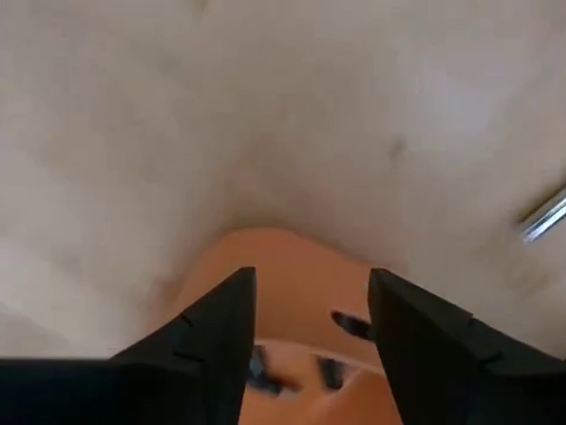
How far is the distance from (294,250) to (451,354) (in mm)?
110

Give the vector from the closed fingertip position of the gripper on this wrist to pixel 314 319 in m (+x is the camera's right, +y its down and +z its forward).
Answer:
(0.002, 0.021, 0.036)

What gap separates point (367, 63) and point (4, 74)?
13.8cm

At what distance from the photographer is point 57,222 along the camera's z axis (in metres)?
0.174

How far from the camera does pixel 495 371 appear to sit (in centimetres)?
5.5

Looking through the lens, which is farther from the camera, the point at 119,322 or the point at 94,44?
the point at 119,322

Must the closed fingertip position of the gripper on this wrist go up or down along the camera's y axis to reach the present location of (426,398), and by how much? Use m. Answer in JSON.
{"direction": "down", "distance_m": 0.017}

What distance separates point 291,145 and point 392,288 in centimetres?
8.7

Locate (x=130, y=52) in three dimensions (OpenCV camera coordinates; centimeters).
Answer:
(-5.7, -5.9, 14.1)

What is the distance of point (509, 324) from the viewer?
0.709ft

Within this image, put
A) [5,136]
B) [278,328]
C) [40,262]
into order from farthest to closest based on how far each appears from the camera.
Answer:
[40,262]
[5,136]
[278,328]

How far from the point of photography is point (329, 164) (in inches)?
6.50

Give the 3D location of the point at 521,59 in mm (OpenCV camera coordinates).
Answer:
(92, -59, 147)

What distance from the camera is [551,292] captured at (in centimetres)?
20.5

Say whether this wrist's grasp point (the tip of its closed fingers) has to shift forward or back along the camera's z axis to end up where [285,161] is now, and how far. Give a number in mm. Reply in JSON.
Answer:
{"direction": "forward", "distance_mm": 55}

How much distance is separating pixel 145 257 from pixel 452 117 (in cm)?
15.2

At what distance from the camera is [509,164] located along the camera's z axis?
16.8 centimetres

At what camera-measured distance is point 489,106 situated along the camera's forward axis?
0.155 metres

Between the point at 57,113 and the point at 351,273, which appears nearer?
the point at 57,113

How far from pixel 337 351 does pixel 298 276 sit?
34 millimetres

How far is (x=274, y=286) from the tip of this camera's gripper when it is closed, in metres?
0.043

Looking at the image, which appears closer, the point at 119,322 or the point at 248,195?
the point at 248,195

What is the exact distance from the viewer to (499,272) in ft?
0.647

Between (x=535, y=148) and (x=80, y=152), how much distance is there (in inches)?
7.63

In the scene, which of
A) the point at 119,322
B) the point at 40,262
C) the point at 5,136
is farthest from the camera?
the point at 119,322

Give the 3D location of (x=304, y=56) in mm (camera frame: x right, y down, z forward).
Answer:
(8, -59, 143)

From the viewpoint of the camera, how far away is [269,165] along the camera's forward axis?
164mm
